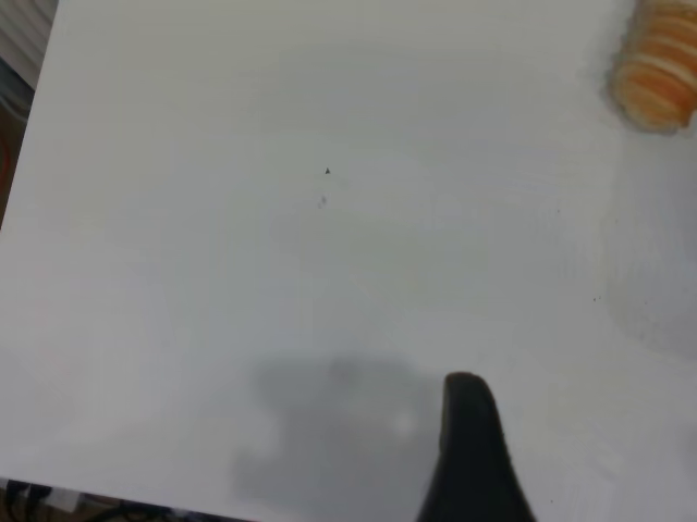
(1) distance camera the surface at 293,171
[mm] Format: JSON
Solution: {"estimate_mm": 457}
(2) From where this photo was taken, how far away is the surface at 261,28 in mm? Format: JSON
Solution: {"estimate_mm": 476}
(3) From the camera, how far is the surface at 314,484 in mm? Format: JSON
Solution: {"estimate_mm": 421}
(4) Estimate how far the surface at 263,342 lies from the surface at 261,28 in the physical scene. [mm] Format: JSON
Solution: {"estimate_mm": 222}
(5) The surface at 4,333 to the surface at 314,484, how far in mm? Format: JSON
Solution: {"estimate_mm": 230}
